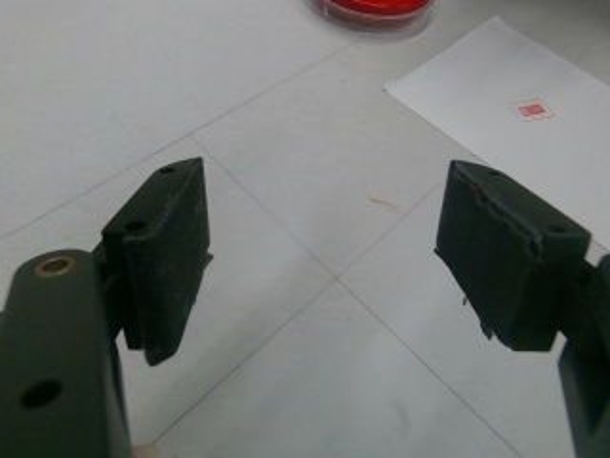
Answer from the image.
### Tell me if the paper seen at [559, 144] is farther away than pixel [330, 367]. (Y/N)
Y

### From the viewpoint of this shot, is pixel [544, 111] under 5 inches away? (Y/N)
N

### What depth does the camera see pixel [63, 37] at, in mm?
202 millimeters

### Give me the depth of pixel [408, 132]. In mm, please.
198 millimeters

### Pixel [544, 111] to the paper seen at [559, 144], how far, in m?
0.022 meters

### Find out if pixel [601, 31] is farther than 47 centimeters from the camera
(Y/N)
N

